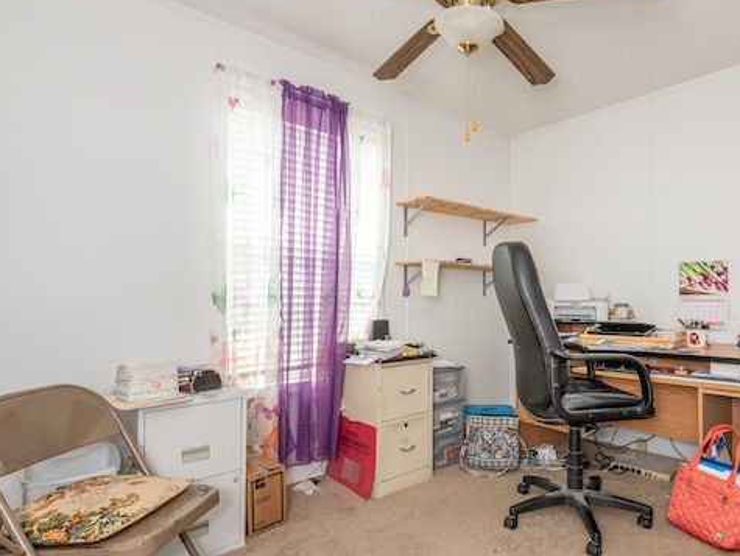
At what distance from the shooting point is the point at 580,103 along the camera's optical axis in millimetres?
3129

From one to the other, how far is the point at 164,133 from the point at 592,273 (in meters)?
2.85

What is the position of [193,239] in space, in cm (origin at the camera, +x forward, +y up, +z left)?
(224, 18, 85)

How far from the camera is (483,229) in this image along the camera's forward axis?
3.60m

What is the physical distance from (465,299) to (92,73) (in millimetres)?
2565

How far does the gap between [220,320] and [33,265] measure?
76 cm

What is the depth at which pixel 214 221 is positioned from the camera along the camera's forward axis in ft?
7.53

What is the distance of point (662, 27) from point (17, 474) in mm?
3486

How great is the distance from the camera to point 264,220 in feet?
7.97

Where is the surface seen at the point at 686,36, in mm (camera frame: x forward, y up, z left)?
(2323, 1250, -1653)

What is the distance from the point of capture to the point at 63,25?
1.98 meters

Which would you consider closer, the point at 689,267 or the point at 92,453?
the point at 92,453

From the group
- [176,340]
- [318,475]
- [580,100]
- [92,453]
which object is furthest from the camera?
[580,100]

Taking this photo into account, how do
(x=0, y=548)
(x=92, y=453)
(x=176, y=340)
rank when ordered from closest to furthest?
(x=0, y=548) → (x=92, y=453) → (x=176, y=340)

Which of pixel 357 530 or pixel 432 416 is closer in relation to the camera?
pixel 357 530

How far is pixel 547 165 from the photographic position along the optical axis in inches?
139

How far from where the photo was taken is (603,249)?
124 inches

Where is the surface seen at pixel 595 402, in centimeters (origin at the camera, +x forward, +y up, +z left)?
(185, -55, -99)

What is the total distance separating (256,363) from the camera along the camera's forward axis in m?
2.36

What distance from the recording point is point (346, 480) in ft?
8.10

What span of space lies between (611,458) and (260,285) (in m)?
2.46

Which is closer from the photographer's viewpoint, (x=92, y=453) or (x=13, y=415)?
(x=13, y=415)

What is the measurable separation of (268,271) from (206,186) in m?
0.51
